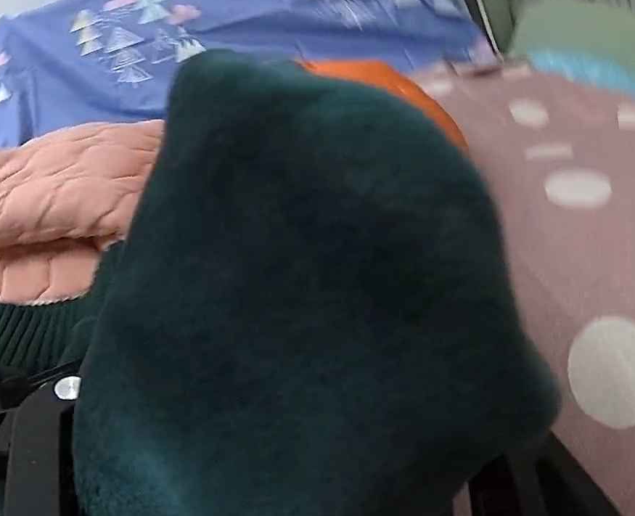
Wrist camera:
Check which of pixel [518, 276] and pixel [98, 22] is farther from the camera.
pixel [98, 22]
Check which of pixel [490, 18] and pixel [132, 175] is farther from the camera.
pixel [490, 18]
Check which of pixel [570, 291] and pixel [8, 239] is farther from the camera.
pixel [8, 239]
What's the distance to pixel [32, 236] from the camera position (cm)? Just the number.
31.2
